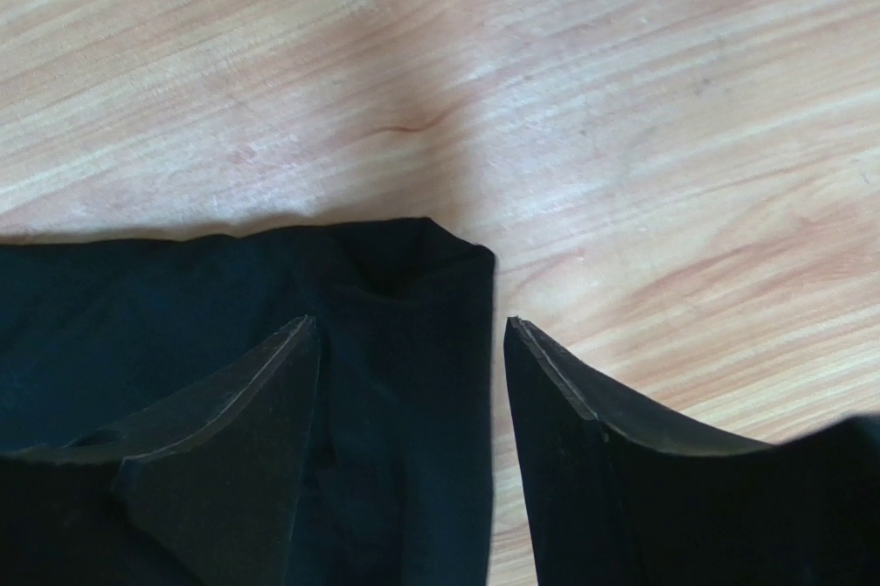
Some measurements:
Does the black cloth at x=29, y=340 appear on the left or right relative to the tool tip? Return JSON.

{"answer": "left"}

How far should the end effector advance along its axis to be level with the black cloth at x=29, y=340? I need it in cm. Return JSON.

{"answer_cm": 2.8}

